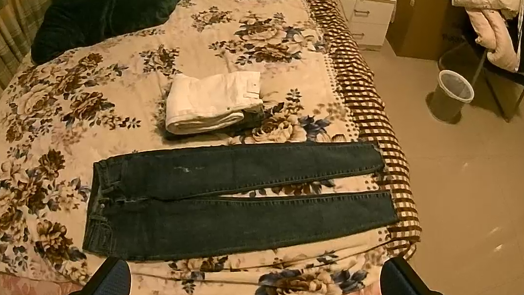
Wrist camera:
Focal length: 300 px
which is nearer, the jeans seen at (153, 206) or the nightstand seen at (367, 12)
the jeans
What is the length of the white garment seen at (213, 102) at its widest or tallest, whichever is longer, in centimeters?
29.3 centimeters
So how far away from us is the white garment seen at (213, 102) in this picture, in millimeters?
873 millimeters
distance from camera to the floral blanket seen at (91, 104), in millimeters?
1040 millimeters
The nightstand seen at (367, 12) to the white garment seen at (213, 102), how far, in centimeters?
143.7 centimeters
